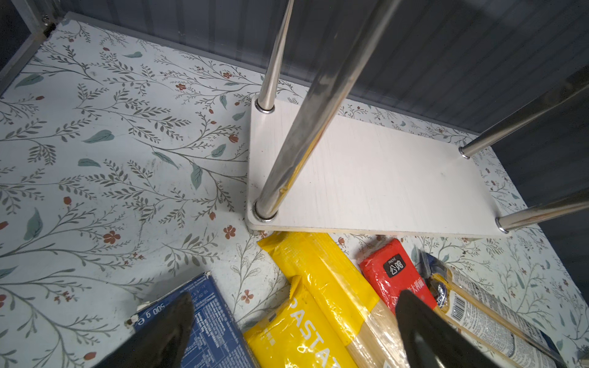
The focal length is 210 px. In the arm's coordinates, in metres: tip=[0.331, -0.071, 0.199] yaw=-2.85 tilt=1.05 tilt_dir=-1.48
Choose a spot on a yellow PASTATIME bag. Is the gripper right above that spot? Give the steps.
Yellow PASTATIME bag: pixel (293, 339)
Going straight down, the gripper lands at: (241, 315)
Error right in the picture: about 0.056 m
Error up in the picture: about -0.023 m
Picture right, in the arm's axes = (cos(yaw), sin(yaw)) = (cos(-2.85), sin(-2.85)) = (-0.958, -0.287)
Picture up, in the arm's axes = (-sin(yaw), cos(yaw)) = (0.287, -0.958)
Move = error right * picture right + error up * picture up = 0.056 * (-0.958, -0.287) + (-0.023) * (0.287, -0.958) = (-0.060, 0.006) m
New position = tip + move = (0.331, -0.071) + (-0.060, 0.006) = (0.271, -0.065) m
Length of the move = sqrt((-0.060)^2 + 0.006^2) = 0.060 m
Lined up (within 0.02 m)? 0.060 >= 0.02, so no
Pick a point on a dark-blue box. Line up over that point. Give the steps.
Dark-blue box: pixel (217, 346)
Going straight down, the gripper lands at: (241, 315)
Error right in the picture: about -0.023 m
Error up in the picture: about -0.025 m
Picture right, in the arm's axes = (cos(yaw), sin(yaw)) = (cos(-2.85), sin(-2.85)) = (-0.958, -0.287)
Picture up, in the arm's axes = (-sin(yaw), cos(yaw)) = (0.287, -0.958)
Move = error right * picture right + error up * picture up = -0.023 * (-0.958, -0.287) + (-0.025) * (0.287, -0.958) = (0.015, 0.031) m
New position = tip + move = (0.331, -0.071) + (0.015, 0.031) = (0.346, -0.040) m
Length of the move = sqrt(0.015^2 + 0.031^2) = 0.034 m
Lined up before moving (within 0.02 m)? 0.034 >= 0.02, so no
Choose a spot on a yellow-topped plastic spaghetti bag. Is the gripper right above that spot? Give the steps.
Yellow-topped plastic spaghetti bag: pixel (305, 254)
Going straight down, the gripper lands at: (241, 315)
Error right in the picture: about 0.071 m
Error up in the picture: about 0.063 m
Picture right, in the arm's axes = (cos(yaw), sin(yaw)) = (cos(-2.85), sin(-2.85)) = (-0.958, -0.287)
Picture up, in the arm's axes = (-sin(yaw), cos(yaw)) = (0.287, -0.958)
Move = error right * picture right + error up * picture up = 0.071 * (-0.958, -0.287) + 0.063 * (0.287, -0.958) = (-0.050, -0.081) m
New position = tip + move = (0.331, -0.071) + (-0.050, -0.081) = (0.281, -0.152) m
Length of the move = sqrt((-0.050)^2 + (-0.081)^2) = 0.095 m
Lined up (within 0.02 m)? 0.095 >= 0.02, so no
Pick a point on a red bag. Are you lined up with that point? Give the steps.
Red bag: pixel (389, 271)
Going straight down, the gripper lands at: (241, 315)
Error right in the picture: about 0.207 m
Error up in the picture: about 0.051 m
Picture right, in the arm's axes = (cos(yaw), sin(yaw)) = (cos(-2.85), sin(-2.85)) = (-0.958, -0.287)
Picture up, in the arm's axes = (-sin(yaw), cos(yaw)) = (0.287, -0.958)
Move = error right * picture right + error up * picture up = 0.207 * (-0.958, -0.287) + 0.051 * (0.287, -0.958) = (-0.184, -0.108) m
New position = tip + move = (0.331, -0.071) + (-0.184, -0.108) = (0.147, -0.179) m
Length of the move = sqrt((-0.184)^2 + (-0.108)^2) = 0.213 m
Lined up (within 0.02 m)? 0.213 >= 0.02, so no
